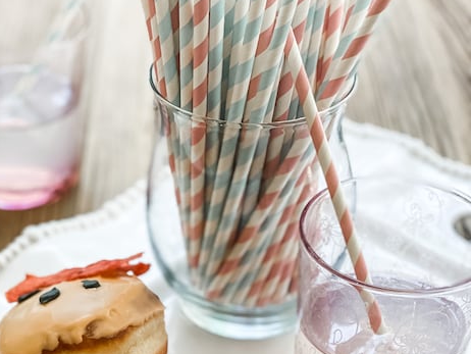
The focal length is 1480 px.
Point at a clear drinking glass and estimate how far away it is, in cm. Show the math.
Position in the image: (234, 214)
Edges: (230, 337), (237, 122)
Apparent size = √((237 - 230)² + (337 - 122)²) = 215 px
Actual size ≈ 10.1 cm
Depth = focal length × actual size / apparent size = 1480 × 10.1 / 215 = 69.5 cm
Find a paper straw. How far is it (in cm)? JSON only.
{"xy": [345, 220], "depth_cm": 64.8}
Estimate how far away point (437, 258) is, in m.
0.742
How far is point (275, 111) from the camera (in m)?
0.659
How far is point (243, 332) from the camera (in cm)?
73.9
